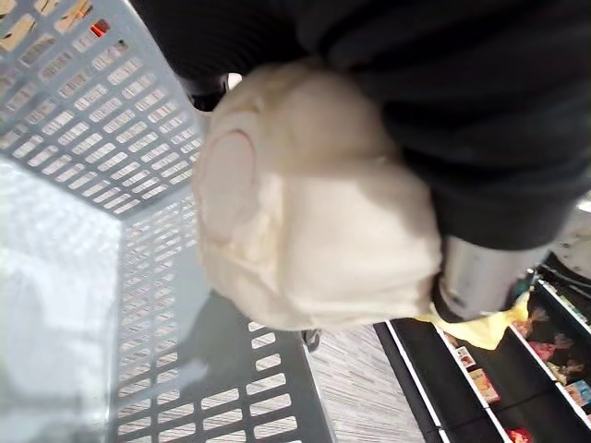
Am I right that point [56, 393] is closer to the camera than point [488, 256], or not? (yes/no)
No
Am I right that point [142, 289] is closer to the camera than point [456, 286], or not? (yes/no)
No
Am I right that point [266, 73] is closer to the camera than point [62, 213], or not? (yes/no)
Yes
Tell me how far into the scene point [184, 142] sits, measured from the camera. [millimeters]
269
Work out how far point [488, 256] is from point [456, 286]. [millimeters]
14
